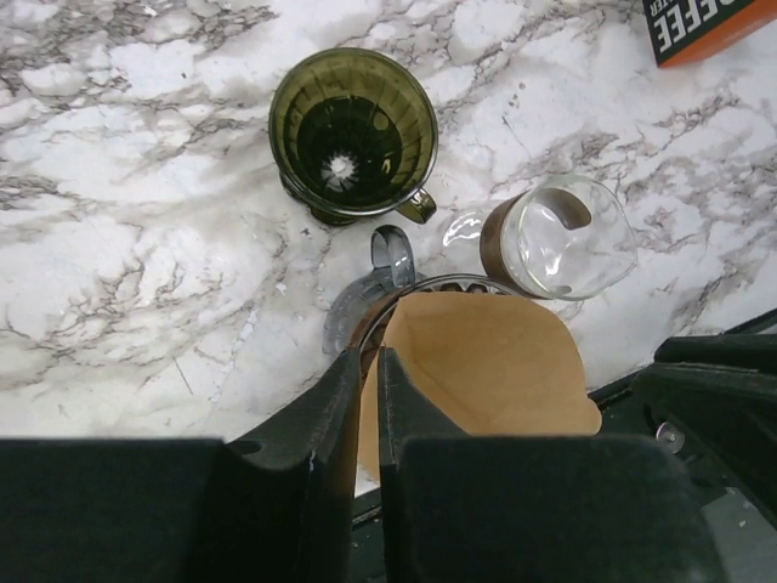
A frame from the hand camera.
From the wrist camera, does the paper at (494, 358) show up left or right of the gripper?
[A] left
[B] right
=> B
Along the gripper's pointing direction, would the paper lie beyond a 2 cm advance?
[A] Yes
[B] No
=> A
